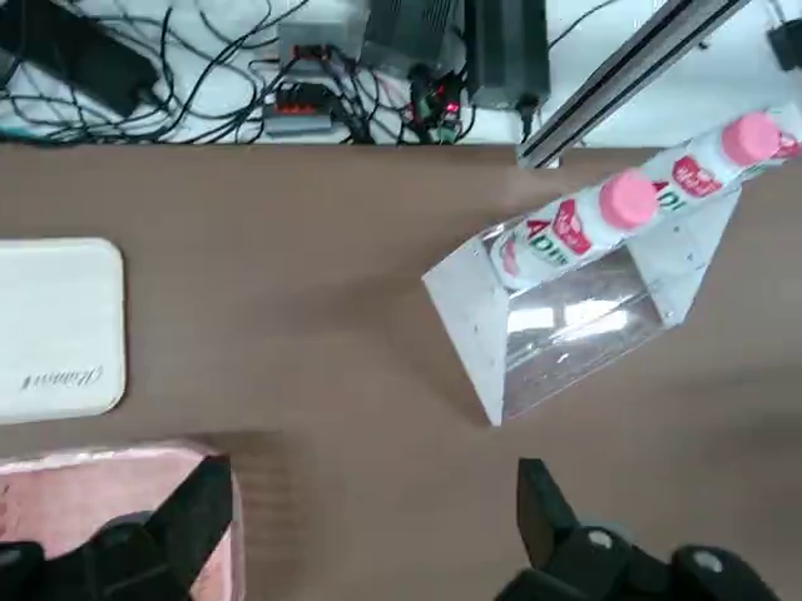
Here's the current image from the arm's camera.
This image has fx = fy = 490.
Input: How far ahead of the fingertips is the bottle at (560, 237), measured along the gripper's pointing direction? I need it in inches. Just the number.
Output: 10.3
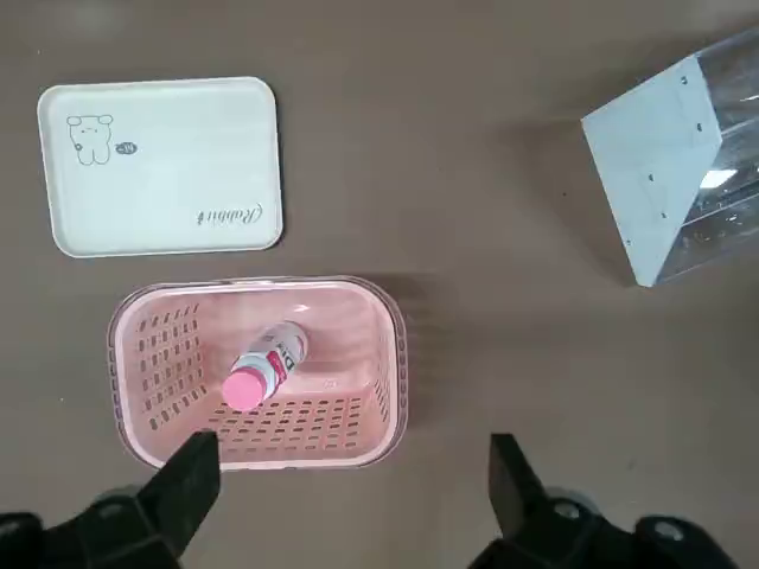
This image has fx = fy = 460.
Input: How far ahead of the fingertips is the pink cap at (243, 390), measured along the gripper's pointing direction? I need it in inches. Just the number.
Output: 10.5
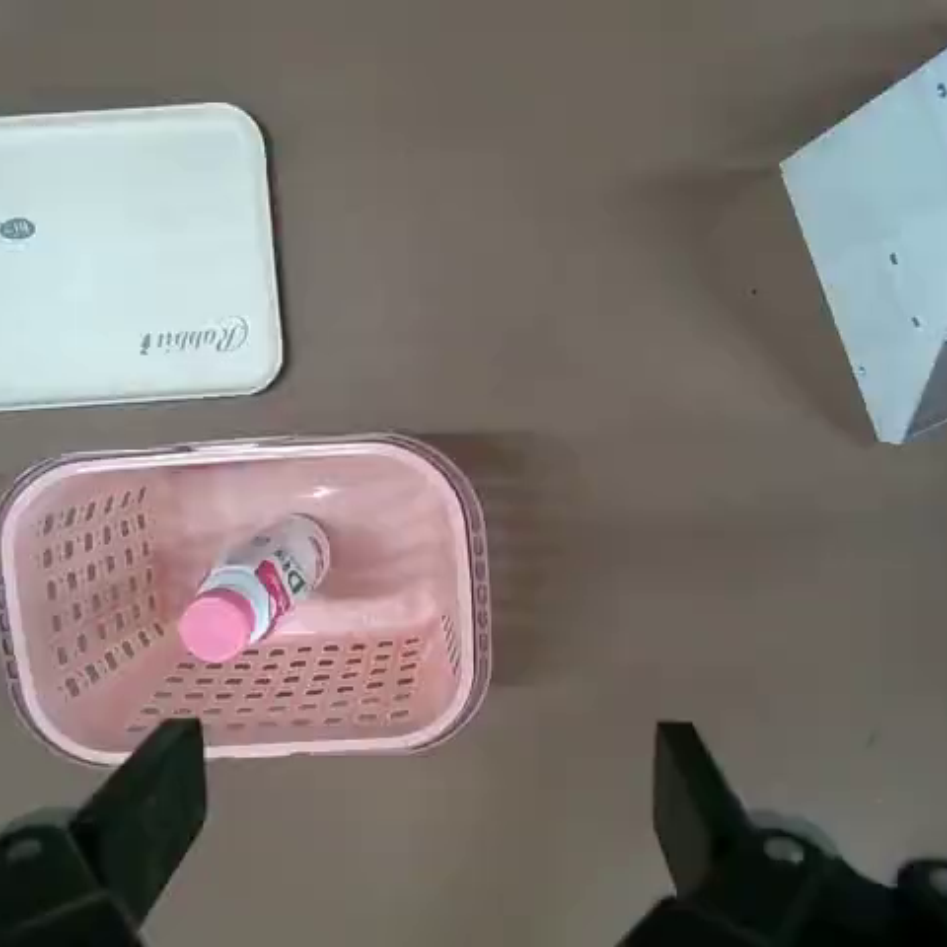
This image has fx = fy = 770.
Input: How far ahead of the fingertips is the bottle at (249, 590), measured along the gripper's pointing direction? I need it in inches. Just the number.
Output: 11.5
